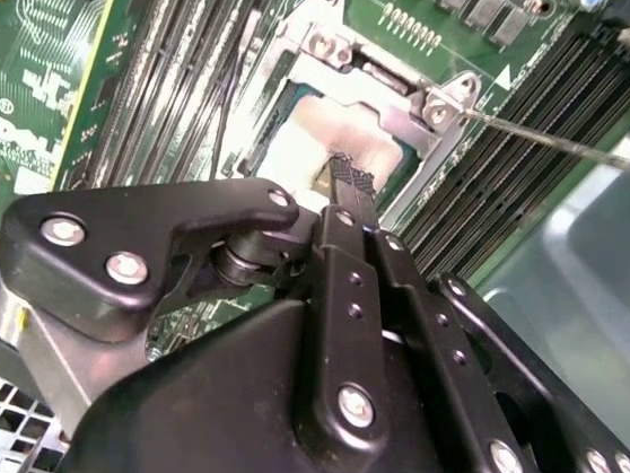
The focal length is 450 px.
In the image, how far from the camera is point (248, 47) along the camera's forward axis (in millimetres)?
145

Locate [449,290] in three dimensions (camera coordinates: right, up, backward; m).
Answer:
(0.035, -0.014, -0.118)

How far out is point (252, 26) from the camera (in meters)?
0.141

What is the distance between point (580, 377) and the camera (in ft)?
0.478

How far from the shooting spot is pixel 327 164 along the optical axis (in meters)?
0.161

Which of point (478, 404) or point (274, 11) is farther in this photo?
point (274, 11)

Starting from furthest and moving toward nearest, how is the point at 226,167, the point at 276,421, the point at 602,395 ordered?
the point at 226,167
the point at 602,395
the point at 276,421

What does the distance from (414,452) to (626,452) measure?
50 mm

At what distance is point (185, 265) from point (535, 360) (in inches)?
3.30

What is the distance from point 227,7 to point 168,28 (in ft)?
0.066

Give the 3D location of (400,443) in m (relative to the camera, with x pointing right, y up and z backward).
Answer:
(0.013, -0.032, -0.070)

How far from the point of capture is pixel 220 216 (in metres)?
0.095

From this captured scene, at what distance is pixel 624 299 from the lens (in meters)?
0.145

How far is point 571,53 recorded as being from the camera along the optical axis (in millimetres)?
145

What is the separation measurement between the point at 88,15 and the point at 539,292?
18.8 centimetres

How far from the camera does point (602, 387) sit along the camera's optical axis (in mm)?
138

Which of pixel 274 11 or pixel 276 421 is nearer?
pixel 276 421

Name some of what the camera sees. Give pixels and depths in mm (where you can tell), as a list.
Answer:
- cpu (305, 139): 156 mm
- thin metal lever (557, 139)
